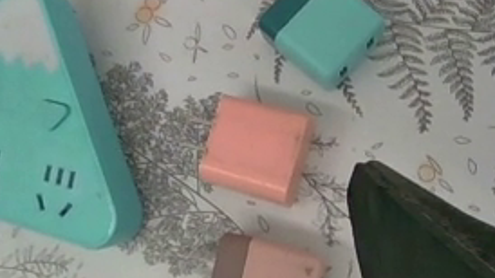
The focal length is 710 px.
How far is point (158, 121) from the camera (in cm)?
36.3
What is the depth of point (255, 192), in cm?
31.4
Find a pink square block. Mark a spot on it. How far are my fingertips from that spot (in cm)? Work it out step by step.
Where the fingertips would meet: at (168, 173), depth ≈ 14.9 cm
Pink square block: at (257, 147), depth ≈ 31.5 cm
Forward = object depth - fingertip depth = 31.5 - 14.9 = 16.6 cm
Right of the fingertips ≈ 3.7 cm
Down from the fingertips ≈ 1.0 cm
Distance = √(forward² + right² + down²) = √(16.6² + 3.7² + 1.0²) = 17.0 cm
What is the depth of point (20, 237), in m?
0.366
